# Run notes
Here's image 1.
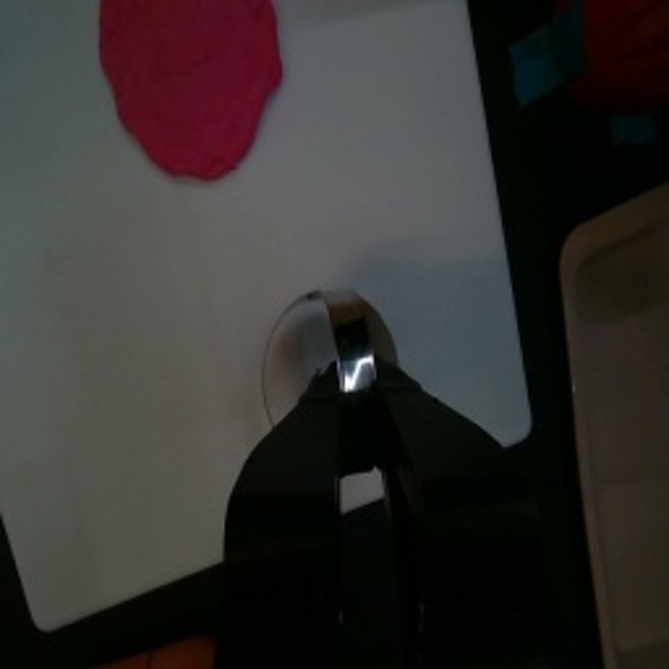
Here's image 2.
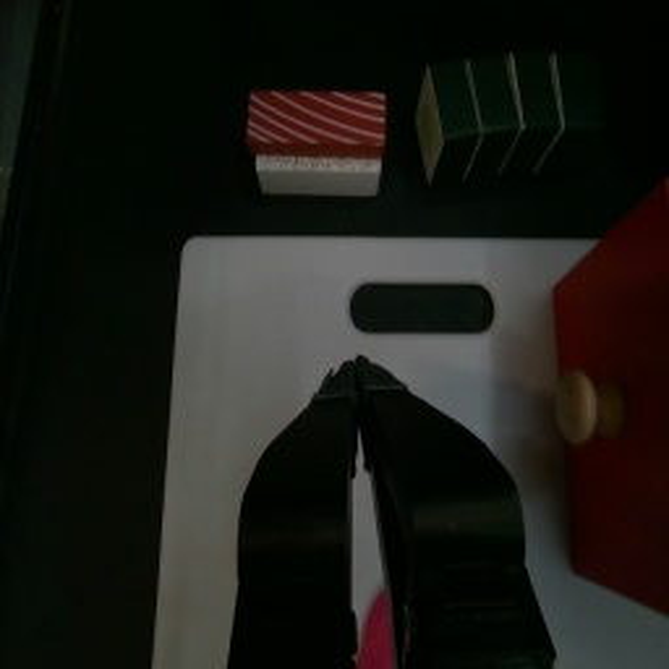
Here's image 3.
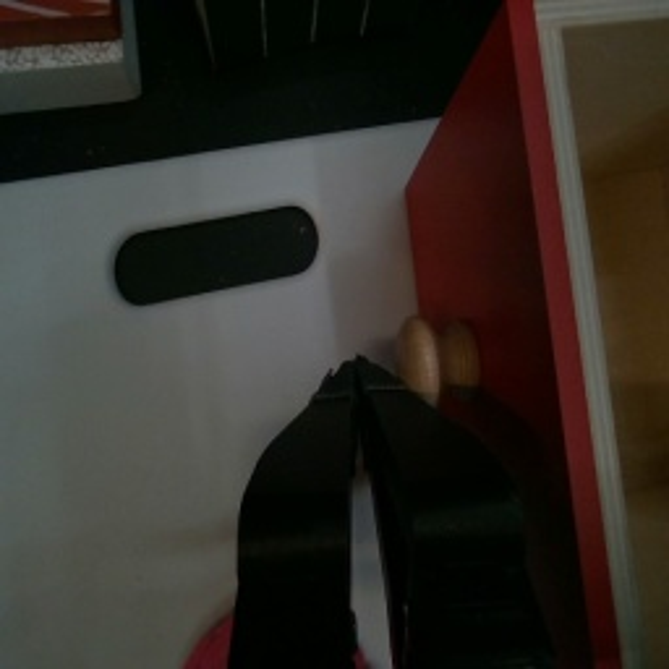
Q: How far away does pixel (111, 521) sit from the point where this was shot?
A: 150mm
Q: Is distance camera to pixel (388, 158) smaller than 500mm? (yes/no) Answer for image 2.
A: yes
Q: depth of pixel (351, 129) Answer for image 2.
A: 227mm
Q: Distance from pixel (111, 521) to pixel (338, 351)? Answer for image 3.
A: 98mm
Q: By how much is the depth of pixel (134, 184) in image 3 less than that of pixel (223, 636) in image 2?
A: 54mm
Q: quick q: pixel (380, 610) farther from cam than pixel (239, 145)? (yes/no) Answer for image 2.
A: no
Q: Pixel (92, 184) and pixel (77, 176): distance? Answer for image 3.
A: 6mm
